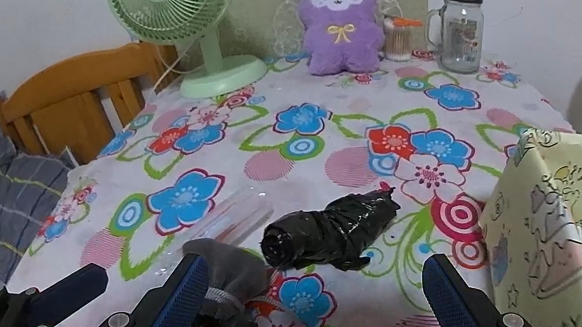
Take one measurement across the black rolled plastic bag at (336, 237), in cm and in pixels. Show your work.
True span: about 9.6 cm
Opposite edges: (266, 260), (393, 219)
Span in pixels = sqrt((393 - 266)^2 + (260 - 219)^2) = 133 px
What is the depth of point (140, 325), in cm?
6.9
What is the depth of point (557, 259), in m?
0.096
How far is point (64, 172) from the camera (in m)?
0.703
